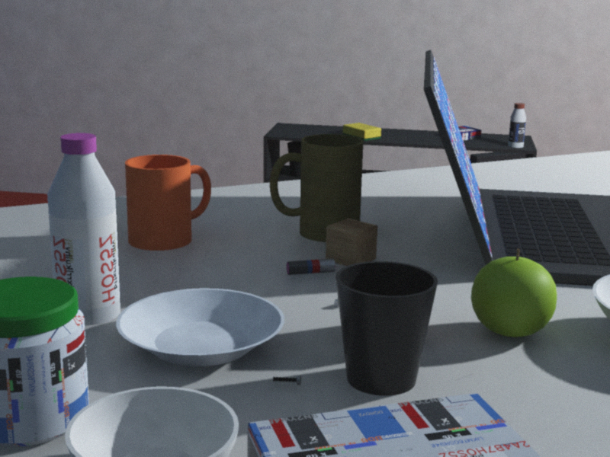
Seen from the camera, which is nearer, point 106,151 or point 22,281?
point 22,281

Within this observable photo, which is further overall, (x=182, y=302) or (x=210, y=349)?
(x=182, y=302)

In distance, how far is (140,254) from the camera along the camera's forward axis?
1.000 meters

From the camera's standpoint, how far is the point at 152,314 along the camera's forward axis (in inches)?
31.67

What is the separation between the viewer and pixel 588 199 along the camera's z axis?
120.8cm

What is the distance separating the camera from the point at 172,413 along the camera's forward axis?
0.624 m

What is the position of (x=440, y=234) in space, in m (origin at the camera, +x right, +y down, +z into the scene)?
(0.163, 0.007, 1.091)

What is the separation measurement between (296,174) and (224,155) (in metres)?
1.694

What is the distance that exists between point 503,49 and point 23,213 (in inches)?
130.80

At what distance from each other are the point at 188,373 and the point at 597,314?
397 millimetres

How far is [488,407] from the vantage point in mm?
560

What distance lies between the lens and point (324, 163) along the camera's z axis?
102.5 centimetres

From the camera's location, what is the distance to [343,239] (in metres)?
0.970

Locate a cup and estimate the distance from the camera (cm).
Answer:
(384, 324), 67.1 cm

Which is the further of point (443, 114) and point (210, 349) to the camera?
point (443, 114)

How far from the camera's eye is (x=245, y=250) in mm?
1018

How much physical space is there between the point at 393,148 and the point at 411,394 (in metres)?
3.672

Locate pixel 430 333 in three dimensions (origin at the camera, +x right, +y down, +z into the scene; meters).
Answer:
(0.113, 0.094, 0.812)

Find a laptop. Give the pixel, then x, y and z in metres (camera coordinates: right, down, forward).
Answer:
[524,215], at (0.275, -0.016, 1.129)
